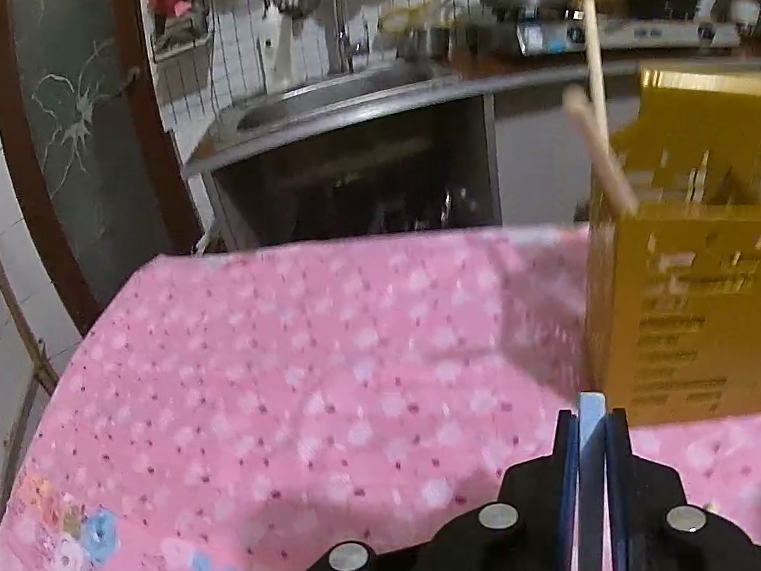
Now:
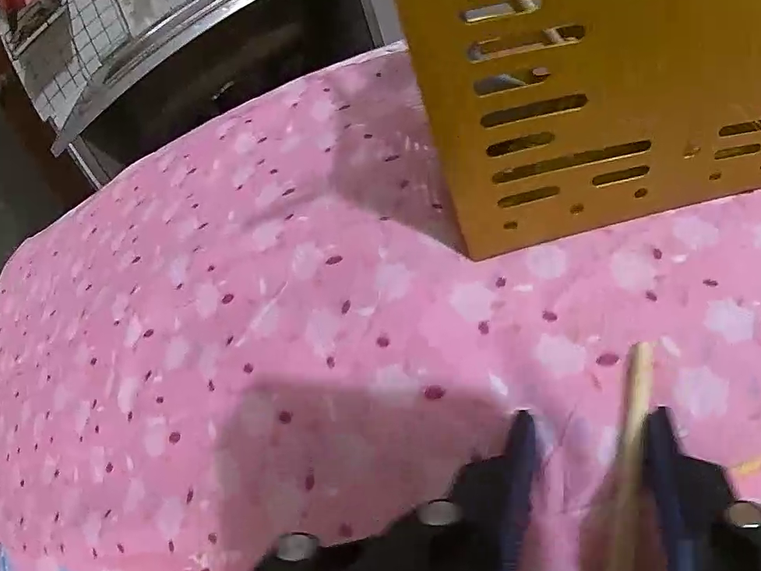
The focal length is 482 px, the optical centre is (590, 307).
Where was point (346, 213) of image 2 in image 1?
[514, 375]
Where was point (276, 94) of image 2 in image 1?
[442, 243]
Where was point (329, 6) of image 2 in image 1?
[455, 132]
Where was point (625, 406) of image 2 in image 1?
hidden
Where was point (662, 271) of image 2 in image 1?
[717, 459]
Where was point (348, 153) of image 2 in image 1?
[513, 326]
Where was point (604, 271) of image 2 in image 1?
[682, 454]
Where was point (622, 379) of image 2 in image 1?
hidden
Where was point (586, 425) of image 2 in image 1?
hidden
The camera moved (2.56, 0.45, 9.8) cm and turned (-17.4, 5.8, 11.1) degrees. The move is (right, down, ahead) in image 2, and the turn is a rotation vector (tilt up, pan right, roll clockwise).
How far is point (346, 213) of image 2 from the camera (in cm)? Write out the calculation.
In image 1: (514, 375)
Lens distortion: too large to triangulate
Depth by eye: about 17.2 cm
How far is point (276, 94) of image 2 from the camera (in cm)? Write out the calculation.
In image 1: (442, 243)
Lens distortion: too large to triangulate
Depth by eye: about 23.3 cm
